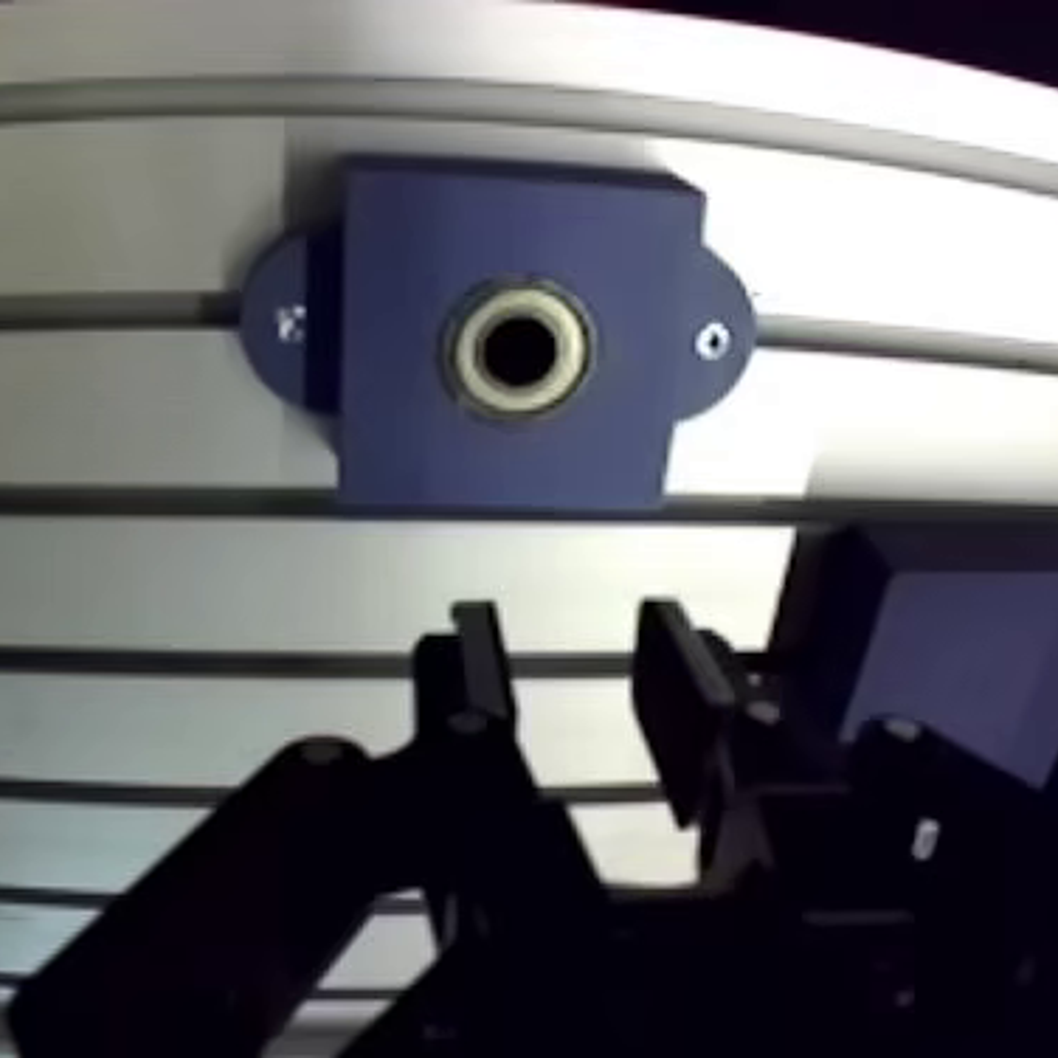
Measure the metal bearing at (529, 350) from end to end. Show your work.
Physical size ~ 3.1 cm
Edge pixels: (445, 350), (592, 350)
Size in the image = 592 - 445 = 147 px
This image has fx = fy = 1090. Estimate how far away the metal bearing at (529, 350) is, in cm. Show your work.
Distance from the camera = focal length * physical size / size in the image = 1090 * 3.1 / 147 = 23.0 cm
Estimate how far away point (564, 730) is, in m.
0.309
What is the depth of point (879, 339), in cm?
25.7
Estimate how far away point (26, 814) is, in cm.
31.8
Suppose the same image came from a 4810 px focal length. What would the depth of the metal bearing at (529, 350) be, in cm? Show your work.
Distance from the camera = focal length * physical size / size in the image = 4810 * 3.1 / 147 = 101.4 cm
